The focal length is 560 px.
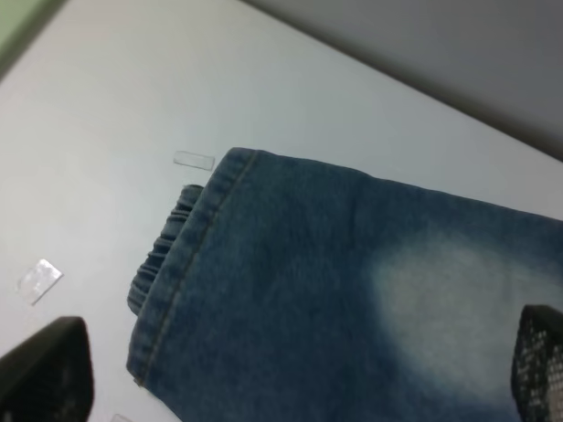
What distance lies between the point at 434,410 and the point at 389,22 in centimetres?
27.6

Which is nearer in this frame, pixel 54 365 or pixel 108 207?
pixel 54 365

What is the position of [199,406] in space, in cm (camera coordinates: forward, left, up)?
(31.9, 4.6, -11.1)

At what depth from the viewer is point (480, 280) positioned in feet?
1.244

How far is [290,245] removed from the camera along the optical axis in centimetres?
34.7

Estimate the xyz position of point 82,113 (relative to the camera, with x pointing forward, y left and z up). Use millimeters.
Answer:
(413, 146, 72)

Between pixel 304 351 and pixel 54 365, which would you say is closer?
pixel 54 365

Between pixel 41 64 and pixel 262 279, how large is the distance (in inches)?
9.61

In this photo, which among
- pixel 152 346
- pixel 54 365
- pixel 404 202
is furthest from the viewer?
pixel 404 202

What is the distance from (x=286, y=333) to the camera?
331 millimetres

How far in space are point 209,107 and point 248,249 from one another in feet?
0.453

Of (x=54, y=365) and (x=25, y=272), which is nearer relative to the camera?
(x=54, y=365)

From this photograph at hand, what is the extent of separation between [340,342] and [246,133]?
0.169 meters

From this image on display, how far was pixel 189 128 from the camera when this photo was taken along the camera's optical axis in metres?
0.415

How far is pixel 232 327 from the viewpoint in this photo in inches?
12.66

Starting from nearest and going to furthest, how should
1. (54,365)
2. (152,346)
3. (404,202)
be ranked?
1. (54,365)
2. (152,346)
3. (404,202)

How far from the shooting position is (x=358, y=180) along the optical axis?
385mm

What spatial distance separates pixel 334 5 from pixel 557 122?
0.195 metres

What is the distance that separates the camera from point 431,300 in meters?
0.372

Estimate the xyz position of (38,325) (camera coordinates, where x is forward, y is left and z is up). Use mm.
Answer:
(365, 157, -74)

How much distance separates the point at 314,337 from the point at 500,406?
12.0cm

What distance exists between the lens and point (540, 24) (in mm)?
361

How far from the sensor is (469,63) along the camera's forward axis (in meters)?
0.424
